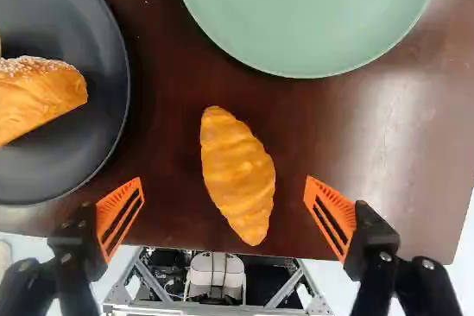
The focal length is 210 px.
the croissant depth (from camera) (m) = 0.180
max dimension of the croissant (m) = 0.123
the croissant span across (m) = 0.066
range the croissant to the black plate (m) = 0.200
